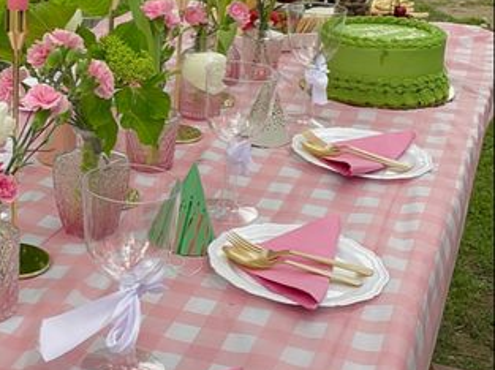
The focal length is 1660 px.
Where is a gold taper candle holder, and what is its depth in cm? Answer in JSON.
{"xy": [18, 38], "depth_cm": 162.3}
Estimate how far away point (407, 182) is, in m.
2.066
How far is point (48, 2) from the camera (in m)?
1.792
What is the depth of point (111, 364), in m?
1.530
